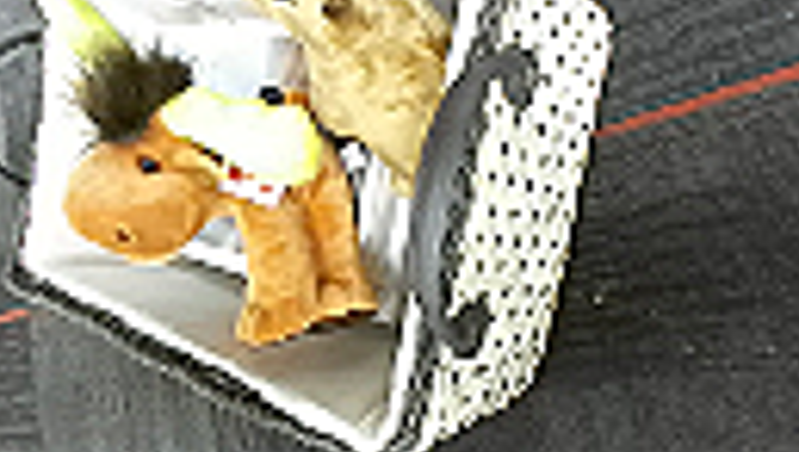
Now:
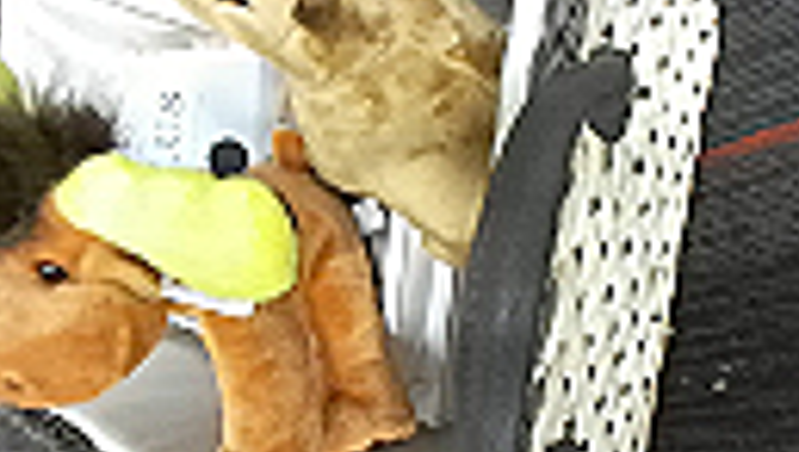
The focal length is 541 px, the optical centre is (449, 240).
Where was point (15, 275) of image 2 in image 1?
[125, 165]
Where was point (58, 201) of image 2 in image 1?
[163, 116]
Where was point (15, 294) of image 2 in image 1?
[126, 176]
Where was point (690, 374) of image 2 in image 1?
[580, 290]
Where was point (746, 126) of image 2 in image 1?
[626, 112]
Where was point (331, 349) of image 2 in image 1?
[322, 248]
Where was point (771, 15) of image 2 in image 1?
[647, 35]
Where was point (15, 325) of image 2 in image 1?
[127, 195]
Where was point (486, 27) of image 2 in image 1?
[441, 28]
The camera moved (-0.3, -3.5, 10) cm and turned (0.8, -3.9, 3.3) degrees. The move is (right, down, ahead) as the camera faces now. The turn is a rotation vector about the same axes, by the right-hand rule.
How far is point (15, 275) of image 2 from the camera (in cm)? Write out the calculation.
In image 1: (125, 165)
Lens distortion: small
Without the rotation = (125, 165) rotated by (-0.8, 3.9, -3.3) degrees = (170, 192)
Disparity in x = 170 - 15 = 155 px
Pixels from centre = 170 - 449 = -279 px
Depth = (focal length * move right - pixels from centre * move ahead) / disparity = (541 * (-0.3) - (-279) * 10) / 155 = (-162.3 - (-2790)) / 155 = 2627.7 / 155 = 17.0 cm
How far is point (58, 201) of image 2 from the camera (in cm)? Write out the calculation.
In image 1: (163, 116)
Lens distortion: small
Without the rotation = (163, 116) rotated by (-0.8, 3.9, -3.3) degrees = (203, 143)
Disparity in x = 203 - 58 = 145 px
Pixels from centre = 203 - 449 = -246 px
Depth = (focal length * move right - pixels from centre * move ahead) / disparity = (541 * (-0.3) - (-246) * 10) / 145 = (-162.3 - (-2460)) / 145 = 2297.7 / 145 = 15.8 cm
